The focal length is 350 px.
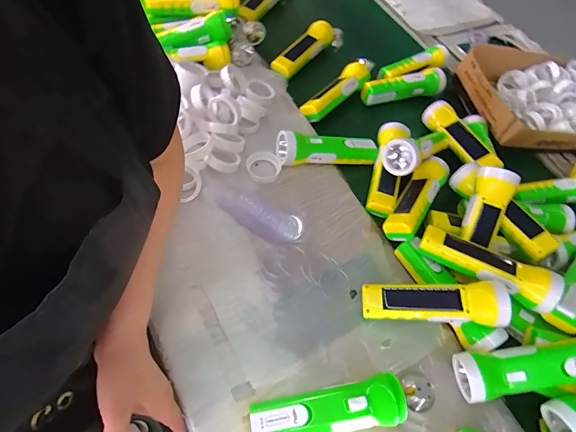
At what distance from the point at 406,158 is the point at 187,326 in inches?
15.02

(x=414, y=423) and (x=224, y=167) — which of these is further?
(x=224, y=167)

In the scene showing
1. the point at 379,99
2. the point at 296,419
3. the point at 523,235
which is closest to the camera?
the point at 296,419

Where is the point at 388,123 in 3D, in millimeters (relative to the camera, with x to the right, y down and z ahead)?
(166, -151, 583)

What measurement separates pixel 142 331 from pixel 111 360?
0.04 meters

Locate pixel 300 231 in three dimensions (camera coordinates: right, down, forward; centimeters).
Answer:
(1.7, 2.3, 50.3)

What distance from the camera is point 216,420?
14.89 inches

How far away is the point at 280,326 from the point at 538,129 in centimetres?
51.0

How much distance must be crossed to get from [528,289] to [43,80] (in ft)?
1.63

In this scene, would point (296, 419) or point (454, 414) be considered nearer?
point (296, 419)

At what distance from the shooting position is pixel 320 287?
46.9cm

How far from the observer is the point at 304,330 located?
43.6cm

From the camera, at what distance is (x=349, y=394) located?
14.66 inches

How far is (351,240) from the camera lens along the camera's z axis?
505mm

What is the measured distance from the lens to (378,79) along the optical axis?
63.1 cm

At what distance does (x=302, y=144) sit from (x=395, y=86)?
0.24 metres

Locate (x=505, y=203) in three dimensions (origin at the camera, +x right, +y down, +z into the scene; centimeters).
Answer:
(28.6, -1.6, 46.5)

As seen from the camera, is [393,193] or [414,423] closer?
[414,423]

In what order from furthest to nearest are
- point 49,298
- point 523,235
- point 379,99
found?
point 379,99, point 523,235, point 49,298

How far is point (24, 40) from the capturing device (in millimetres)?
161

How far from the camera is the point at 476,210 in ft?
1.60

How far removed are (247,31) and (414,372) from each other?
0.59 meters

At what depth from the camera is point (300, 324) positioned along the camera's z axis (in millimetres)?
439
